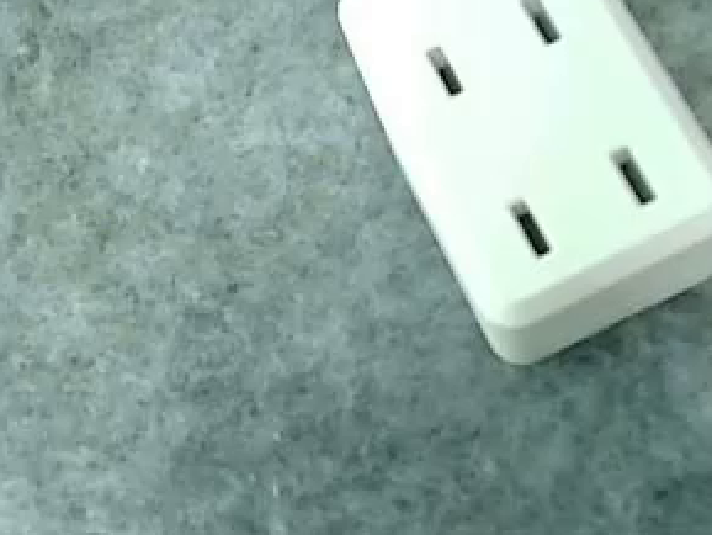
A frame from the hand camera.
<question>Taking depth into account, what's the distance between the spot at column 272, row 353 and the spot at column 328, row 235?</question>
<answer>0.7 inches.</answer>
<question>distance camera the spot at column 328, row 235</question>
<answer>5.9 inches.</answer>
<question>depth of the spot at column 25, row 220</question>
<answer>6.4 inches.</answer>
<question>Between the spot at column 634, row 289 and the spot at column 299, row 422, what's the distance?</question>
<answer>1.8 inches.</answer>
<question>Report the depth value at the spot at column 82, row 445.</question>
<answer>6.0 inches.</answer>
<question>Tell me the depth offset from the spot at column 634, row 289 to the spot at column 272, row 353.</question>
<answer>0.9 inches.</answer>
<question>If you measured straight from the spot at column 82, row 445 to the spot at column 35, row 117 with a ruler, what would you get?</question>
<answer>1.9 inches.</answer>
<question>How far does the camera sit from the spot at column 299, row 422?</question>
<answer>5.7 inches.</answer>
